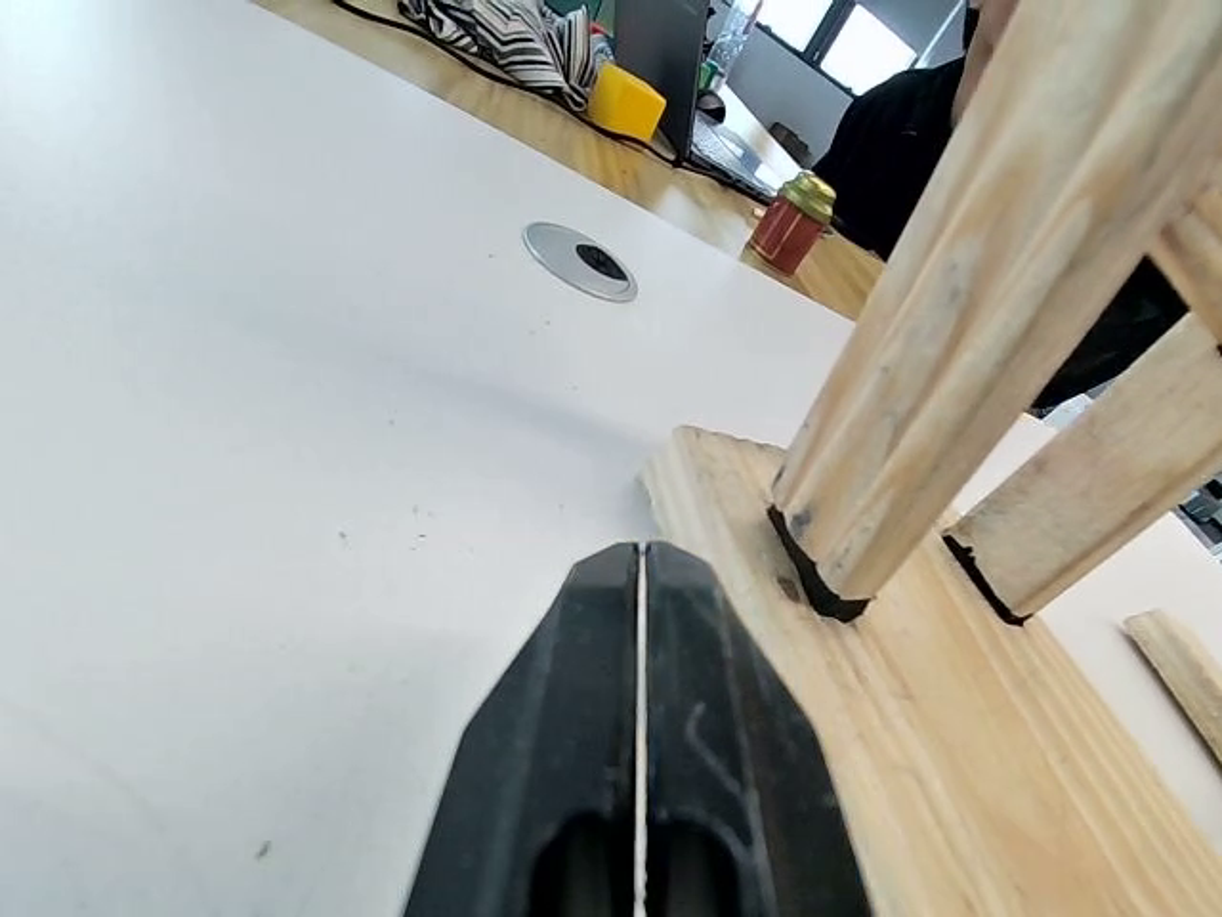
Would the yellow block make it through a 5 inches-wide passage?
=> Yes.
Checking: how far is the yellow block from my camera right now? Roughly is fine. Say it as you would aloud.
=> Twenty-one inches.
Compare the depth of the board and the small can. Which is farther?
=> The small can.
